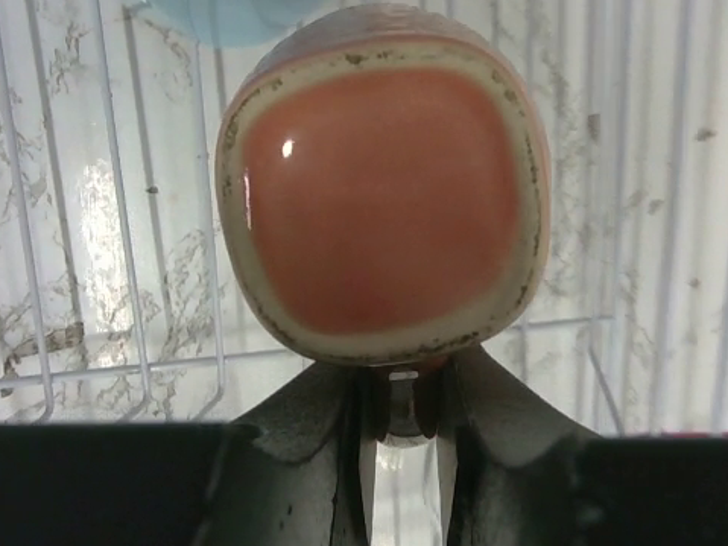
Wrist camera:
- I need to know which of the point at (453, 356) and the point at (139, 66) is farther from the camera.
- The point at (139, 66).
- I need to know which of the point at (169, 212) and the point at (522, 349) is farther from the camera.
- The point at (522, 349).
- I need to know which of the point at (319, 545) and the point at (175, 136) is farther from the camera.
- The point at (175, 136).
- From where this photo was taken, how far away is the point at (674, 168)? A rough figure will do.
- Approx. 26 cm.
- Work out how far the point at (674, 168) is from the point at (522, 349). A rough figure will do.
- Approx. 11 cm.
